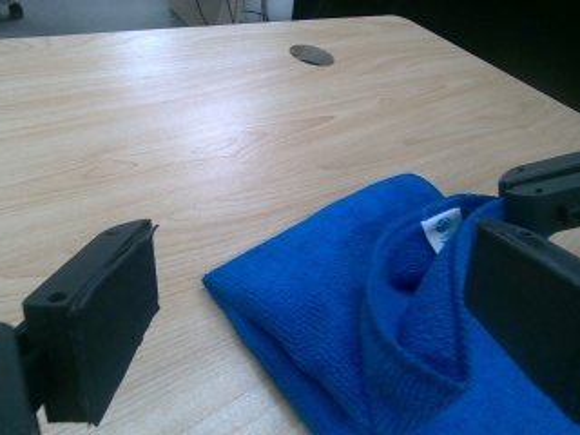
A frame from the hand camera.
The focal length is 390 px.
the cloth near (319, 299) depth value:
18 cm.
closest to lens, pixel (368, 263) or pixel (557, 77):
Pixel (368, 263).
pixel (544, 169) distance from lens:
17 cm.
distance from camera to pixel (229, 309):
18 cm.
